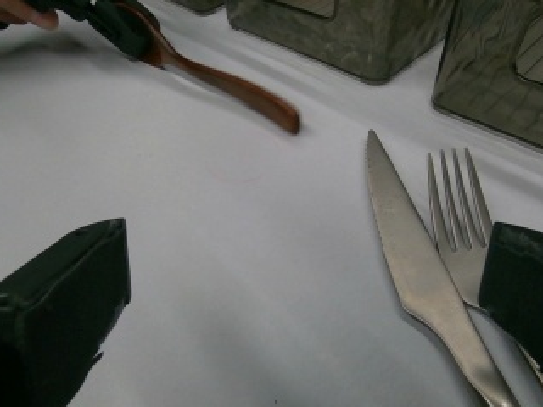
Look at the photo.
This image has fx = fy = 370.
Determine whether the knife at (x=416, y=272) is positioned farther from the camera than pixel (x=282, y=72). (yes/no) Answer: No.
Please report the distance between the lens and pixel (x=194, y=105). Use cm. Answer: Pixel (x=194, y=105) sits 23.1 centimetres from the camera.
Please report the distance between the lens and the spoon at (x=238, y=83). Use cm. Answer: The spoon at (x=238, y=83) sits 22.7 centimetres from the camera.
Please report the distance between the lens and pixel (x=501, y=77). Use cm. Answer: The depth of pixel (x=501, y=77) is 16.8 centimetres.
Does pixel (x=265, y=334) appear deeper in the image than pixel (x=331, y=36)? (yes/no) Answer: No.
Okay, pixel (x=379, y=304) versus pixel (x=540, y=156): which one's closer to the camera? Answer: Comparing pixel (x=379, y=304) and pixel (x=540, y=156), the smaller distance from the camera belongs to pixel (x=379, y=304).
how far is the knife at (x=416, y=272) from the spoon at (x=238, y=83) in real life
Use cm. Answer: The 3D distance between the spoon at (x=238, y=83) and the knife at (x=416, y=272) comes to 15.2 centimetres.
